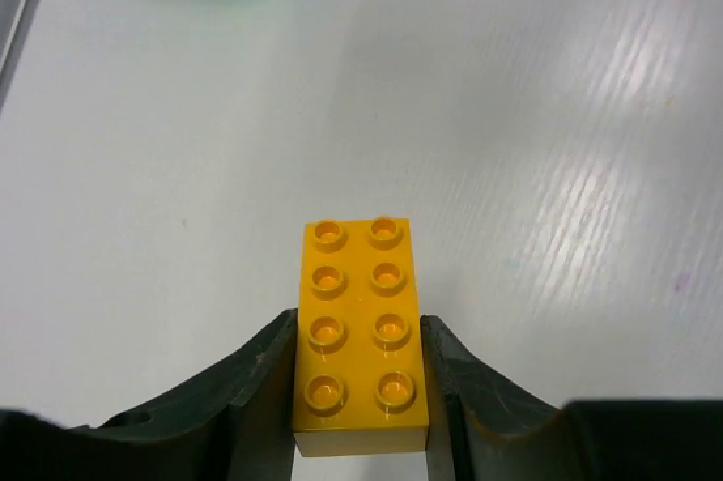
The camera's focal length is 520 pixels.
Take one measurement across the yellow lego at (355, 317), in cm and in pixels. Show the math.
Real span ≈ 6.8 cm
Opposite edges: (351, 222), (362, 452)
Span in pixels = √((362 − 351)² + (452 − 222)²) = 230 px
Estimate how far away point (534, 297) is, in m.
0.226
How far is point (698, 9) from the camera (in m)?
0.216
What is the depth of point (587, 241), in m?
0.221
